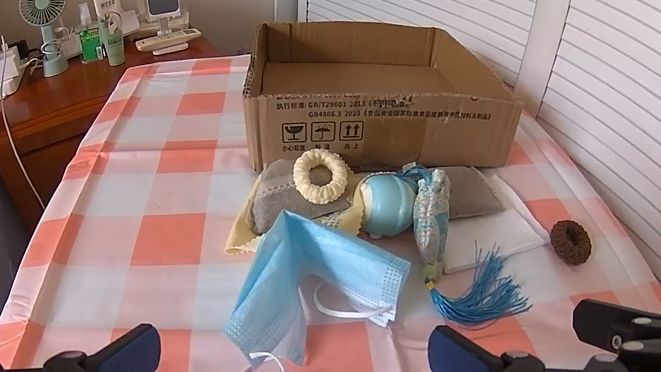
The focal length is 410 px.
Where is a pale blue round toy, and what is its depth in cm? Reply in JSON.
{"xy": [389, 197], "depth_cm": 29.0}
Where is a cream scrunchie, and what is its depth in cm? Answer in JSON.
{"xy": [316, 158], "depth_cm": 32.2}
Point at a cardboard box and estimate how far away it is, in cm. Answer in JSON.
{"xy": [316, 95], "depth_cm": 31.9}
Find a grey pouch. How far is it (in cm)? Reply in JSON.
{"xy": [472, 192], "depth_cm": 33.3}
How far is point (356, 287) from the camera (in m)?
0.249
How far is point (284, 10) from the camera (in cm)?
107.8
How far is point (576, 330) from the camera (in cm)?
14.5
